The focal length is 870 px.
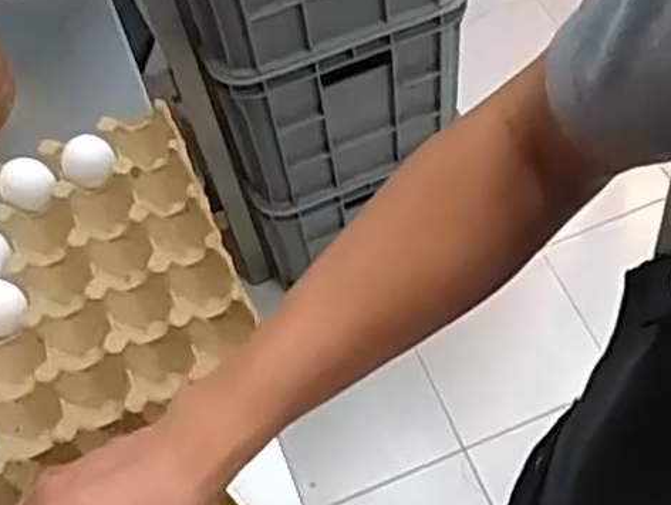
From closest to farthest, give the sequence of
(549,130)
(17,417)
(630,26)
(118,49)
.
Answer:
(630,26) < (549,130) < (17,417) < (118,49)

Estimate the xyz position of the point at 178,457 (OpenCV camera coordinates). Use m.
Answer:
(-0.072, 0.095, 0.402)

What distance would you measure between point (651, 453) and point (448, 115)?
39.77 inches

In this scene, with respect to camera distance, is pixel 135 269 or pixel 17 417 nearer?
pixel 17 417

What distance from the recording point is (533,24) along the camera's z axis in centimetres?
194.1

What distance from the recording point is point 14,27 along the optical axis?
885 mm

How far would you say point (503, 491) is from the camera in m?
1.38

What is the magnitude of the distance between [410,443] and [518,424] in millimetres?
183

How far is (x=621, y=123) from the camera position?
361 millimetres

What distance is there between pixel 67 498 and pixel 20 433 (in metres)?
0.24

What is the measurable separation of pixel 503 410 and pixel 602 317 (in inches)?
8.82

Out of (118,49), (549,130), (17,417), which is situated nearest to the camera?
(549,130)

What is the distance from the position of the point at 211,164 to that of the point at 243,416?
981 mm

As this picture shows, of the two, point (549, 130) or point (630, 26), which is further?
point (549, 130)

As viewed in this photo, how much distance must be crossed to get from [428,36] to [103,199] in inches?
24.11

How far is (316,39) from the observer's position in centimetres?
110.9

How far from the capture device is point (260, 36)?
1.09 metres

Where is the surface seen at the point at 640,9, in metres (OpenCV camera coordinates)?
(0.114, -0.090, 0.327)

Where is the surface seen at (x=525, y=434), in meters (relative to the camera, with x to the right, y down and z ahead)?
(0.315, 0.302, 1.412)

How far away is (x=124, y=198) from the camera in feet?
2.30

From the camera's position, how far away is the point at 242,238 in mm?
1489

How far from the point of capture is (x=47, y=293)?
0.67 meters

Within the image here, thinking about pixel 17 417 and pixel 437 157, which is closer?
pixel 437 157
